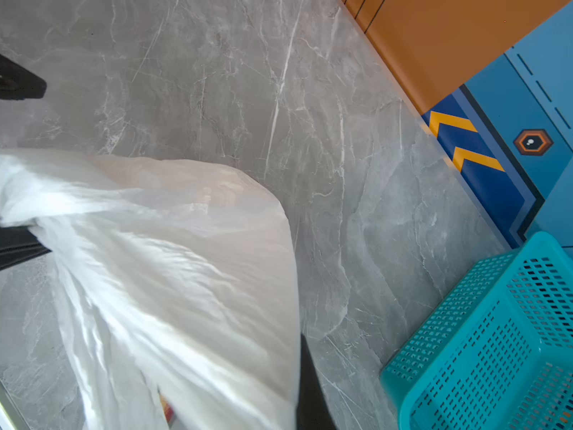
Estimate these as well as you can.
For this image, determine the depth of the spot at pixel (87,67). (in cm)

Roughly 35.4 centimetres from the viewpoint.

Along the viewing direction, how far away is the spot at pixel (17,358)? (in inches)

Somewhere near 11.4 inches.

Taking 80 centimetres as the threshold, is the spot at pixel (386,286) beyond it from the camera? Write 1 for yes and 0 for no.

0

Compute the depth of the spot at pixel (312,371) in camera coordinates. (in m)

Estimated at 0.075 metres.

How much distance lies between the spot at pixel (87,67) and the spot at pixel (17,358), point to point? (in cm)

Just about 36.4 centimetres.

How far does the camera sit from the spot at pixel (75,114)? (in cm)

34.1 centimetres.

